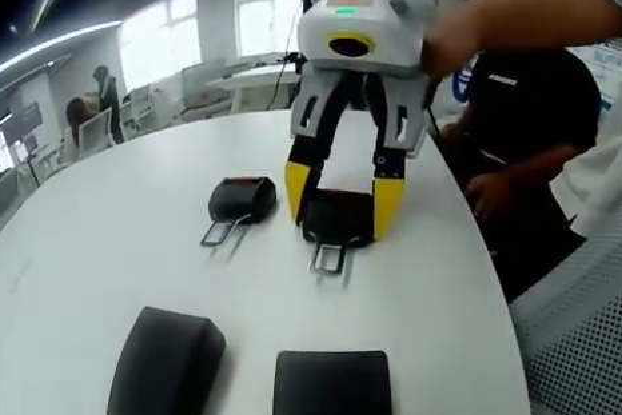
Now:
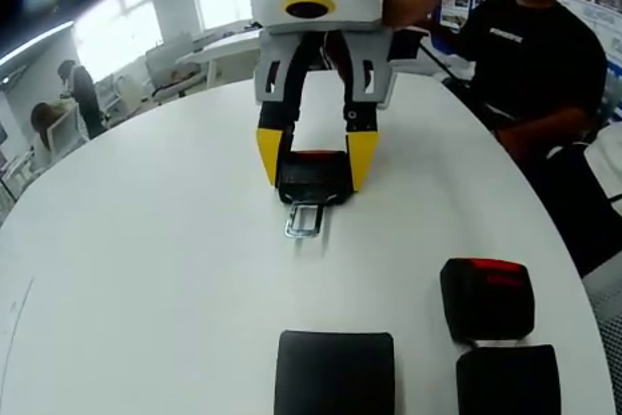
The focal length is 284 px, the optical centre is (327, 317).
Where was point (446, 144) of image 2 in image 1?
hidden
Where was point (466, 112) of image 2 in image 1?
[429, 147]
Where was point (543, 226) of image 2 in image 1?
[471, 245]
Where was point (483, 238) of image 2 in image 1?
[384, 252]
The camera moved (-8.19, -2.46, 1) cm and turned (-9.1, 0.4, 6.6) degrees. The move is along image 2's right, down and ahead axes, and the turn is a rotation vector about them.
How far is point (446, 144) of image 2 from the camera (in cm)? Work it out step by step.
In image 1: hidden, so can't triangulate
Estimated depth ≈ 23.7 cm
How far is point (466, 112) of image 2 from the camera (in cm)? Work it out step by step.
In image 1: (429, 147)
Lens distortion: too large to triangulate
Estimated depth ≈ 28.6 cm
